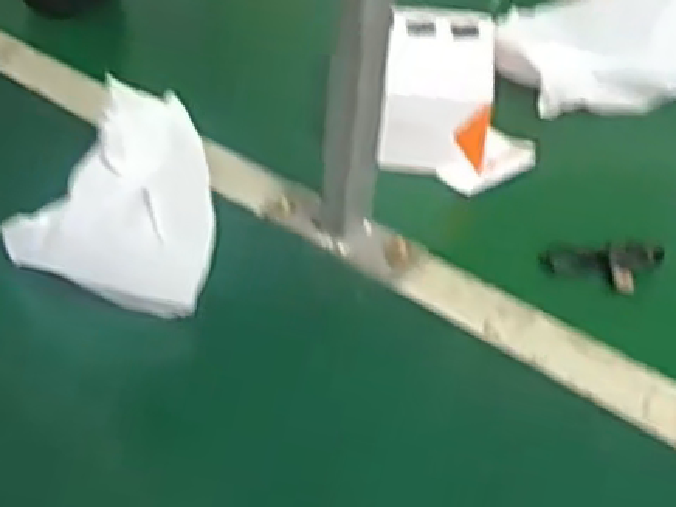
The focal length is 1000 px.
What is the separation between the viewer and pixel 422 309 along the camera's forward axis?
0.579 m

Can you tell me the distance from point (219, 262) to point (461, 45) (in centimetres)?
26.0

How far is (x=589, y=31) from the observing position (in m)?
0.760

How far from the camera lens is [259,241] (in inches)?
24.66

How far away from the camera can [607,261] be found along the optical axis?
2.044 feet

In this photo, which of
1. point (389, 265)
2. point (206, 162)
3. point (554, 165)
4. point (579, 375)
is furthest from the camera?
point (554, 165)

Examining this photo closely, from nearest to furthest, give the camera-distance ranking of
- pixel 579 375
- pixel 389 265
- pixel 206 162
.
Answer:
pixel 579 375
pixel 389 265
pixel 206 162

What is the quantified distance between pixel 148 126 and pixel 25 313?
0.159m

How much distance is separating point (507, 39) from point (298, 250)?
9.85 inches

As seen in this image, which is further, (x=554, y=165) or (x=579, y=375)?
(x=554, y=165)

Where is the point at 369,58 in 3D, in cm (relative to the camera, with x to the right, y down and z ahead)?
(1.7, -10.7, 55.3)

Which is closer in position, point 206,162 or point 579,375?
point 579,375

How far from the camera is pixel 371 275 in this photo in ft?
1.971

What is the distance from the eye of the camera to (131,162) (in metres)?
0.638

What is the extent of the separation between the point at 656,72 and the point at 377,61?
29.9 centimetres

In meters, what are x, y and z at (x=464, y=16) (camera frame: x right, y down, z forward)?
(0.092, -0.174, 0.749)

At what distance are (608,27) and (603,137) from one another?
9.5cm

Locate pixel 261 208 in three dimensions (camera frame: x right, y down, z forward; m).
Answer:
(-0.051, -0.029, 0.660)

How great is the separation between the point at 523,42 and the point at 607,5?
89 millimetres

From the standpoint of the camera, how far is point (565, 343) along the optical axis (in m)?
0.569

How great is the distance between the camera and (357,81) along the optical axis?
55.6cm

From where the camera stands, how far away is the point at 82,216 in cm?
60.5
